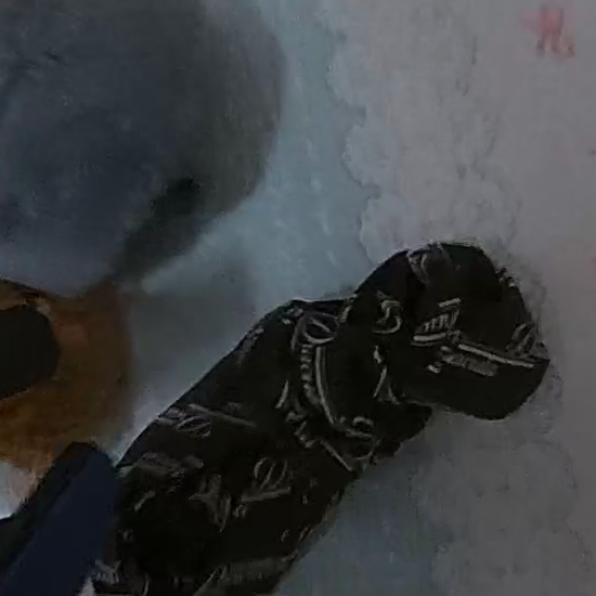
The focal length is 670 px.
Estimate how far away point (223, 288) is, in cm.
16.1
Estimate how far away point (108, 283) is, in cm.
16.8
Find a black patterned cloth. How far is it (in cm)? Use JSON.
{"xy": [242, 470], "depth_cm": 12.3}
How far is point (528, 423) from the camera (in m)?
0.13
